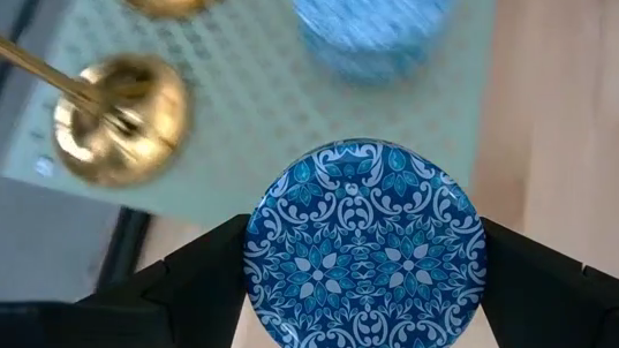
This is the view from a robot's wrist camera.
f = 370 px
is the round blue patterned tin seen at (363, 262) nearer to camera compared to the surface at (78, 140) Answer: Yes
Which is nearer to us in this shot, the surface at (81, 45) or the surface at (495, 265)? Answer: The surface at (495, 265)
Work out whether the surface at (341, 335) or the surface at (119, 119) is the more distant one. Answer: The surface at (119, 119)
Distance of the surface at (284, 265) from the lens? Answer: About 9.4 centimeters
What distance is the surface at (183, 285) from the camera at? Answer: About 6.6 centimeters
I'm wondering how far the surface at (119, 119) is from the round blue patterned tin seen at (363, 262). Answer: About 13.0 centimeters
